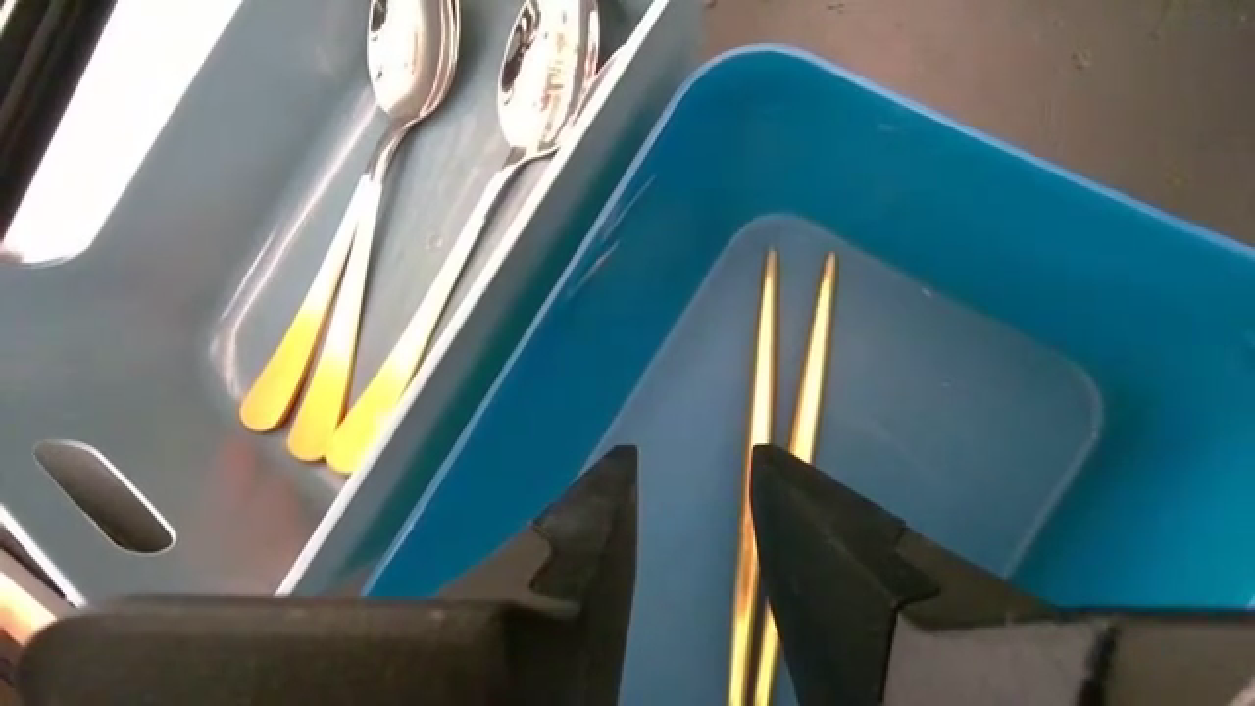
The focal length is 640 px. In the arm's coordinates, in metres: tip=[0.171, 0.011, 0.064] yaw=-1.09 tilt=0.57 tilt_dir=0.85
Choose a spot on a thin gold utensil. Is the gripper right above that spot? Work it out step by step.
Thin gold utensil: at (808, 410)
Spot straight below the gripper: (727, 471)
Offset right in the picture ≈ 0.023 m
Offset up in the picture ≈ 0.016 m
Picture right, in the arm's axes = (cos(yaw), sin(yaw)) = (cos(-1.09), sin(-1.09)) = (0.462, -0.887)
Picture up, in the arm's axes = (-sin(yaw), cos(yaw)) = (0.887, 0.462)
Move = offset right × picture right + offset up × picture up = 0.023 × (0.462, -0.887) + 0.016 × (0.887, 0.462) = (0.025, -0.013) m
Target = tip + move = (0.171, 0.011) + (0.025, -0.013) = (0.196, -0.002) m
Distance to move = √(0.025² + (-0.013)²) = 0.028 m
Lined up (within 0.02 m)? 0.028 ≥ 0.02, so no
